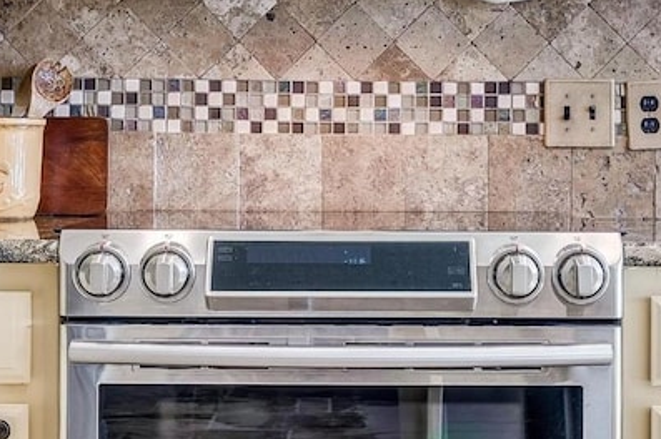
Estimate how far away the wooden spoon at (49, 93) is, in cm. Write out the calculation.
Edges: (45, 59), (44, 120)
Real span across the line of sight ≈ 11.8 cm
Span in pixels = √((45 - 44)² + (120 - 59)²) = 61 px
Focal length ≈ 1130 px
Distance = focal length · real span / span in pixels = 1130 · 11.8 / 61 = 218.6 cm
